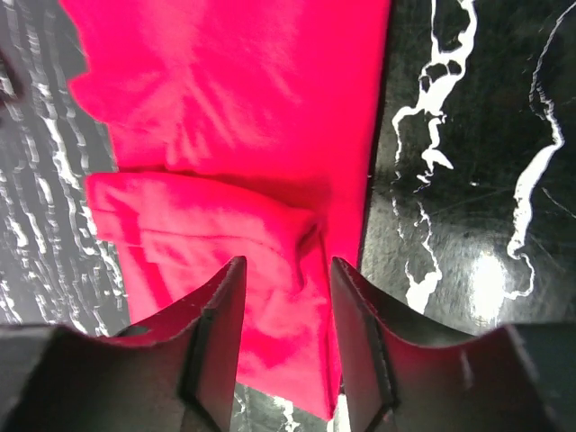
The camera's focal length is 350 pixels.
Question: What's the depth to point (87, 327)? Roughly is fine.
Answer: Its depth is about 0.43 metres.

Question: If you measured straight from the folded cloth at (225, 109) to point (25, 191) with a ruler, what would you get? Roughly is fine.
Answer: I get 0.32 metres.

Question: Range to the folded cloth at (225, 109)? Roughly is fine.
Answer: 0.19 metres from the camera.

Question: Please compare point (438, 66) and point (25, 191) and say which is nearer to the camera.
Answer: Point (438, 66) is closer.

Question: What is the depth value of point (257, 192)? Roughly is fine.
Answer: That's 0.20 metres.

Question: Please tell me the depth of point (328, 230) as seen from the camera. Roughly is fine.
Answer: That's 0.19 metres.

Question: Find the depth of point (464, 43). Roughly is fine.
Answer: The depth is 0.13 metres.

